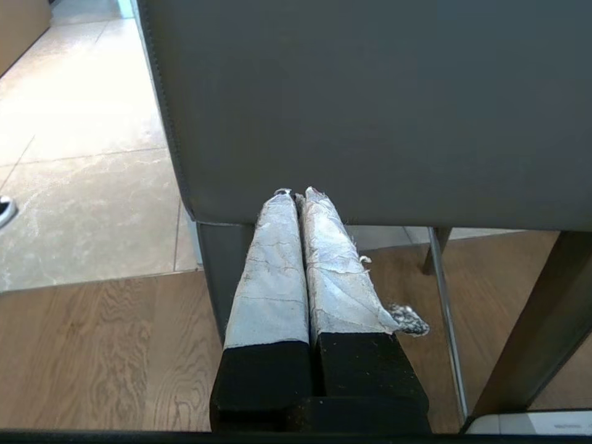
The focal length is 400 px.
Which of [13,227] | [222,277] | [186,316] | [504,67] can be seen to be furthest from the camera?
[13,227]

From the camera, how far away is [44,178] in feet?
4.24

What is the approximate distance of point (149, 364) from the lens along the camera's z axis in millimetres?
800

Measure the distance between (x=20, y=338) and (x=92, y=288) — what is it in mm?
184

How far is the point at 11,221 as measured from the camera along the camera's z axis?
112.2 centimetres

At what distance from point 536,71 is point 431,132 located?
62mm

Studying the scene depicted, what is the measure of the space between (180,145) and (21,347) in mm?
820

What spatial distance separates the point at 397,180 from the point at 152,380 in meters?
0.70

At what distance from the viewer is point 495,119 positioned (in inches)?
10.09

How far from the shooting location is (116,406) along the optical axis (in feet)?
2.41

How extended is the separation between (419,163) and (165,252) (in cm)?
88.1

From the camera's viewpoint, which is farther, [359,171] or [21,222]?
[21,222]

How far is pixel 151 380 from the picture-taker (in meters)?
0.78

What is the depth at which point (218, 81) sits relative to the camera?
0.24m

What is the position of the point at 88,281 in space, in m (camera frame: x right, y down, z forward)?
(-0.519, 0.149, 0.957)

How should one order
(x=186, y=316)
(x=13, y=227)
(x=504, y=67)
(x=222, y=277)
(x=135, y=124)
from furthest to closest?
(x=135, y=124), (x=13, y=227), (x=186, y=316), (x=222, y=277), (x=504, y=67)

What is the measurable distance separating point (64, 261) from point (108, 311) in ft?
0.77

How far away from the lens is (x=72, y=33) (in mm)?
2476

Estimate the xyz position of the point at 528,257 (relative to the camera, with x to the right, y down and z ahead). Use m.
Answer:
(0.570, 0.088, 1.035)

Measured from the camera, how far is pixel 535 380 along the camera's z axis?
0.48m

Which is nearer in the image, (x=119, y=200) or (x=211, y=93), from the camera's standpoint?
(x=211, y=93)

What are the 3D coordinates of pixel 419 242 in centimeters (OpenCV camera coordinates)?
(31.8, 5.2, 107.5)

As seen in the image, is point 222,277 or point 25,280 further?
point 25,280
